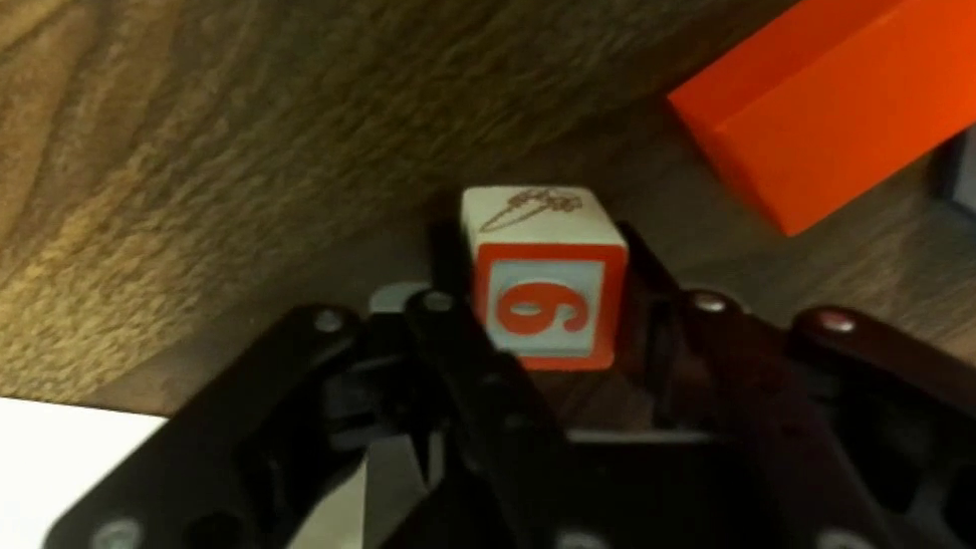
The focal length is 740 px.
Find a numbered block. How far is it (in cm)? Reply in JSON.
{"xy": [547, 246], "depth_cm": 14.5}
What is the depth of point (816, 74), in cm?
13.3
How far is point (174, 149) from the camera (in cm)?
16.9
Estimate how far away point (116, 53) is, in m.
0.161
